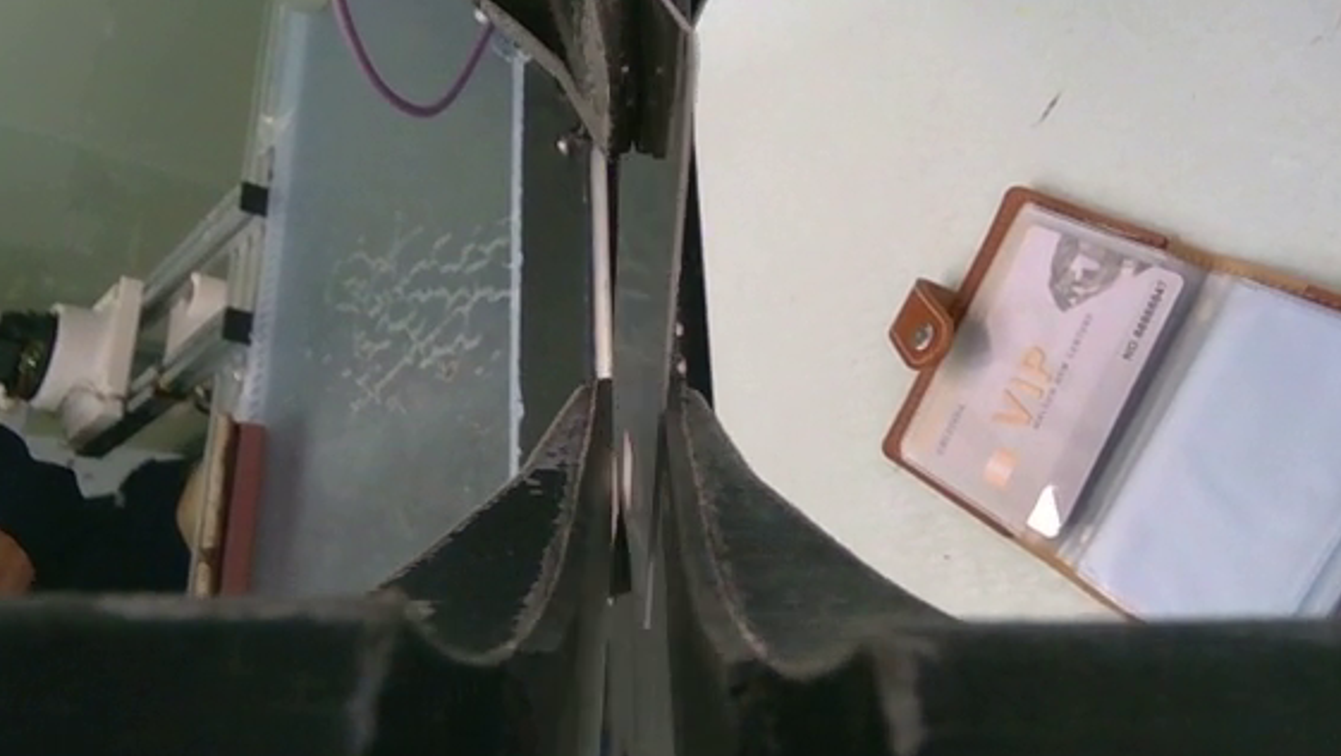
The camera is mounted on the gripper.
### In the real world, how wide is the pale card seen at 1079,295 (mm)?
About 59 millimeters.

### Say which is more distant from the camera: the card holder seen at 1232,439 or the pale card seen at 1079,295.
The pale card.

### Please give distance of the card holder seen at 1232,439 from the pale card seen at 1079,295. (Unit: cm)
About 6.1 centimeters.

